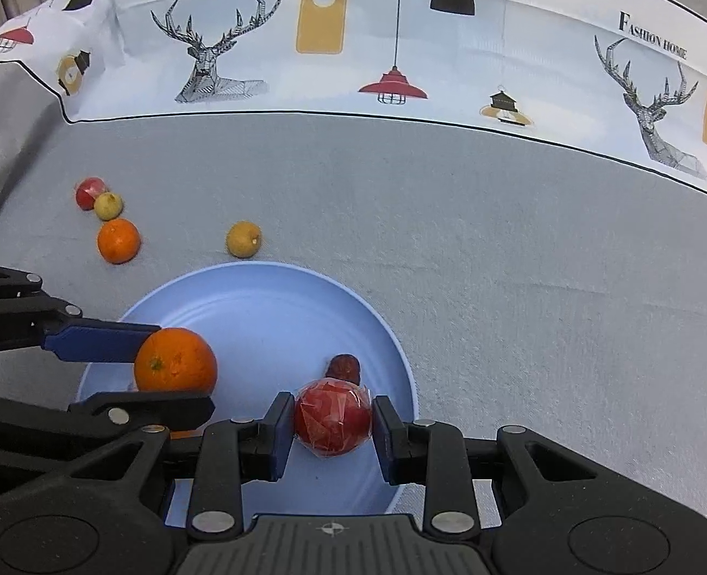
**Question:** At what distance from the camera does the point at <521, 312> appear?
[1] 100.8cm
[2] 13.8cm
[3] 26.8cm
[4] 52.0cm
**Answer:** [3]

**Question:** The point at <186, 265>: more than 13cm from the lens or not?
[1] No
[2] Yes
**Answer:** [2]

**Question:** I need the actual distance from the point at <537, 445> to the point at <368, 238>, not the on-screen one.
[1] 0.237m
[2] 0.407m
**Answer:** [1]

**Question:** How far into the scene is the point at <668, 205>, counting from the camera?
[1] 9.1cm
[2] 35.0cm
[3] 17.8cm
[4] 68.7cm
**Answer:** [2]

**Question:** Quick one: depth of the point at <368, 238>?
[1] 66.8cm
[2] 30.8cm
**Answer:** [2]

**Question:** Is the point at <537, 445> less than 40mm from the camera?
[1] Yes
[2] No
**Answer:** [2]

